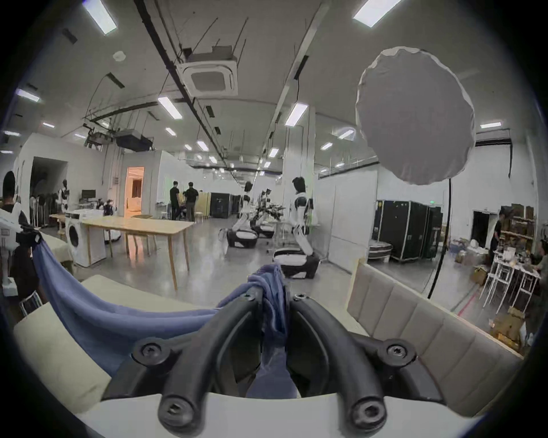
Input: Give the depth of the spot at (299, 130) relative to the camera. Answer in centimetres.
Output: It's roughly 541.7cm from the lens.
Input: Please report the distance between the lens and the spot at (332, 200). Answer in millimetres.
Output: Maybe 3052mm.
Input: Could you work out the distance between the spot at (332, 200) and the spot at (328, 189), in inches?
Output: About 11.0in.
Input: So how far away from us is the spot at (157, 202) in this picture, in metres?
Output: It's 5.491m away.
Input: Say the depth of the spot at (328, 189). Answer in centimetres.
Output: Around 318.9cm.
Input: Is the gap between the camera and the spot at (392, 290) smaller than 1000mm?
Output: yep
